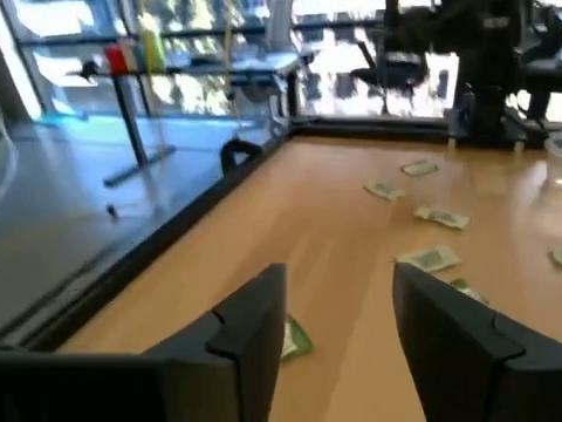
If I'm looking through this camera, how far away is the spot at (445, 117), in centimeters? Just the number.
72.6
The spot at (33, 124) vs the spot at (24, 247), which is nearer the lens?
spot at (24, 247)
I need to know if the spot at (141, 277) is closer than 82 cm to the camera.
yes
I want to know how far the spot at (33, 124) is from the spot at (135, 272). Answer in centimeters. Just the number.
487.8
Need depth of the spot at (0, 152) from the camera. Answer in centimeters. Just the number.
363.2
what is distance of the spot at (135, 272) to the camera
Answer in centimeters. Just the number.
41.6
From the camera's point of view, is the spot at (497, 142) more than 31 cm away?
yes
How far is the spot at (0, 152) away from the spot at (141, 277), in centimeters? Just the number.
410.2
